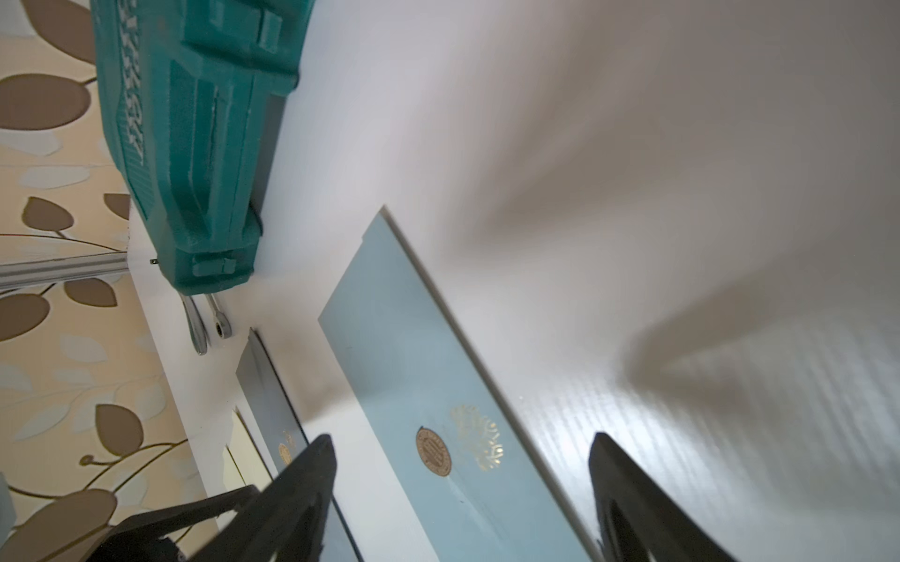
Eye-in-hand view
Is the round bronze seal at <429, 443> sitting left or right of the fingertips?
=> left
The round bronze seal at <429, 443>: how far in front of the fingers, along the direction the hand points? (in cm)
=> 5.8 centimetres
